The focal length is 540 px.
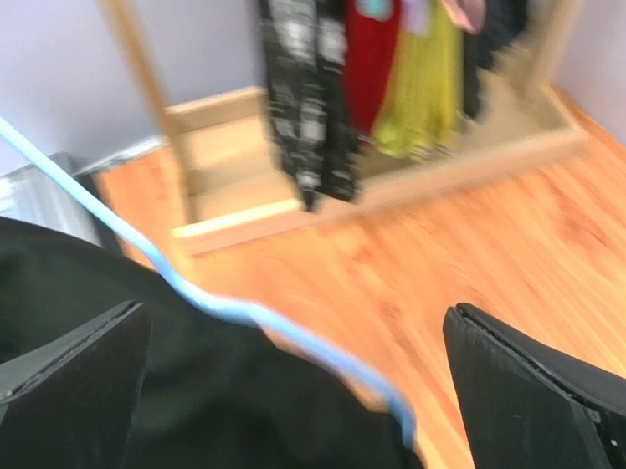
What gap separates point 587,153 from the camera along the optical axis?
2.624 feet

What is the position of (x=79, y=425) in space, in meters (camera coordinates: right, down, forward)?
(-0.044, 0.036, 0.100)

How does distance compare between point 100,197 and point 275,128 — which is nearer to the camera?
point 275,128

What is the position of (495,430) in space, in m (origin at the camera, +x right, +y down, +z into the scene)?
(0.037, 0.040, 0.109)

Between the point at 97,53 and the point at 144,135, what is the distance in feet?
0.568

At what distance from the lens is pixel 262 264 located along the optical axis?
0.736m

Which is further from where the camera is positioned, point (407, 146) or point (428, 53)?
point (407, 146)

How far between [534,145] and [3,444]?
782 mm

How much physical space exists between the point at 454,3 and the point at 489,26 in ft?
0.394

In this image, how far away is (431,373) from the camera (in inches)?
25.42

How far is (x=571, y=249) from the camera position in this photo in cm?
72.1

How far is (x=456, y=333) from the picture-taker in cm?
13.6

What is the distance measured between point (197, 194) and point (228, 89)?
0.219 m

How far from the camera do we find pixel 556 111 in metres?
0.793

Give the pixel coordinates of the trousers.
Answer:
(245, 448)

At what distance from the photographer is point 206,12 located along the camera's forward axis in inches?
30.92

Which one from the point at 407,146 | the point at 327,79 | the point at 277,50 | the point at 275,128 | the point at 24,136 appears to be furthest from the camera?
the point at 24,136

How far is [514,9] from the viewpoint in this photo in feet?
1.915
